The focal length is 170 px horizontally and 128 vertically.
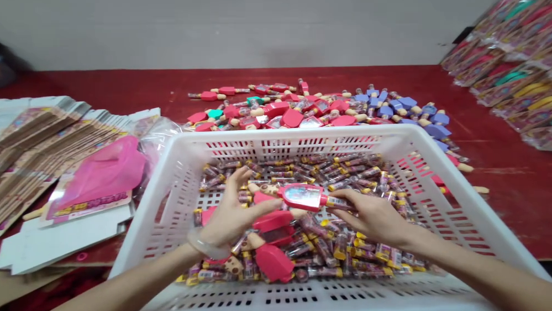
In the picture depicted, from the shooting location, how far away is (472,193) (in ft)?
1.018

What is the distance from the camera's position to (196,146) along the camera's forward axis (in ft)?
1.538

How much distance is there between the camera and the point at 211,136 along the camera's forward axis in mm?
421

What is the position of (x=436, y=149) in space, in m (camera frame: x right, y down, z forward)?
(0.346, -0.016, 0.376)

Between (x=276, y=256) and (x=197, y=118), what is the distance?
65.0 centimetres

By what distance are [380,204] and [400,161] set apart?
317mm

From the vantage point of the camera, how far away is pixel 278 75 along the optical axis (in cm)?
96.5

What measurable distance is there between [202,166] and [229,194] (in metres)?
0.303

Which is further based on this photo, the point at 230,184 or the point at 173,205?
the point at 173,205

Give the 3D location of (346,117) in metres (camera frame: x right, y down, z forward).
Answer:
(0.213, -0.152, 0.534)

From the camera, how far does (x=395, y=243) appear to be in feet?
0.768

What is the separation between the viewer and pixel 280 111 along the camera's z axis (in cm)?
52.4

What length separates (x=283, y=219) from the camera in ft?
1.205

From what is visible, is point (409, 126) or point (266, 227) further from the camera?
point (409, 126)

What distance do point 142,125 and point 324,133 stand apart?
67.4cm

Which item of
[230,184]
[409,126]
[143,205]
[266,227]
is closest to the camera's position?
[230,184]

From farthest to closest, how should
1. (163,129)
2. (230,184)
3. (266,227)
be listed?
(163,129) → (266,227) → (230,184)

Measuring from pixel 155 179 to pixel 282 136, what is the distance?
0.298 meters

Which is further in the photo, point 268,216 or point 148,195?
point 268,216

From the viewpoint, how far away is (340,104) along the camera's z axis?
609 millimetres

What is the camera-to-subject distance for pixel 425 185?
405mm

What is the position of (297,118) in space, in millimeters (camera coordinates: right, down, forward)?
(61, -138, 492)

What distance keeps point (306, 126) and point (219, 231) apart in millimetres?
399
